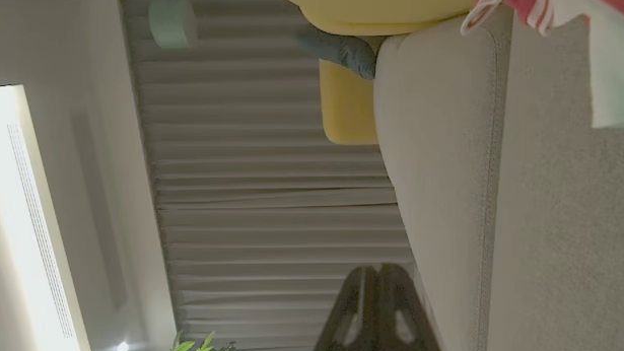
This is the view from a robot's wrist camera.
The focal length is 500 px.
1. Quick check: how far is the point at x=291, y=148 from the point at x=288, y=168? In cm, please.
16cm
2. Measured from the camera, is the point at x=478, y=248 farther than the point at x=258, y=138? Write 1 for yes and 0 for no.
0
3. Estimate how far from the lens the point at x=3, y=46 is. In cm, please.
285cm
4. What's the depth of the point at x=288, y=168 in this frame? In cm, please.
383cm
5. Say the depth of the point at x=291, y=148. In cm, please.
379cm
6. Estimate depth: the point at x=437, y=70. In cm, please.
83cm
